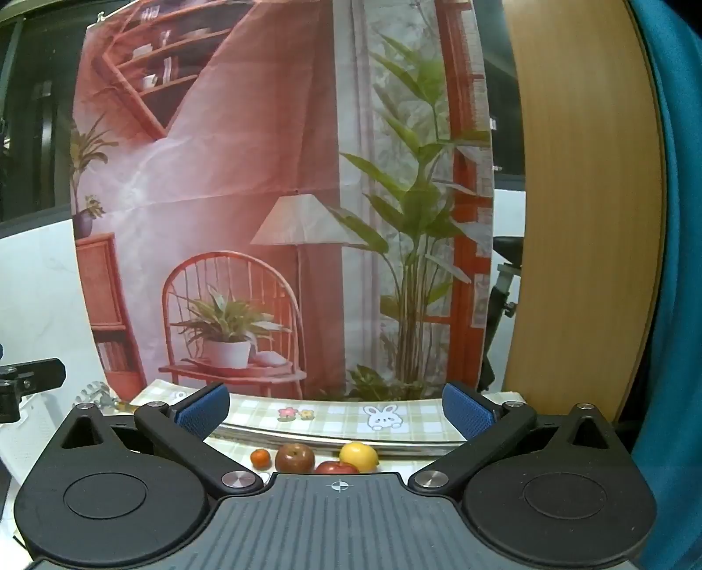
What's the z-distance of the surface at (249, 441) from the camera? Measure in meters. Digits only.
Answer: 0.579
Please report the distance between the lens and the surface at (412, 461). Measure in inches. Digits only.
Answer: 20.4
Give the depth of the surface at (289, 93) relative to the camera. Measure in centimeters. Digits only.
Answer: 67.0
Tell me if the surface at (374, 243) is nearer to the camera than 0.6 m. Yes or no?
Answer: no
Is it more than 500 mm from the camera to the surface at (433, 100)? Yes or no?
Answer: yes
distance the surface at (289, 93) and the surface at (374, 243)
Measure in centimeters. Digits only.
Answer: 43.4
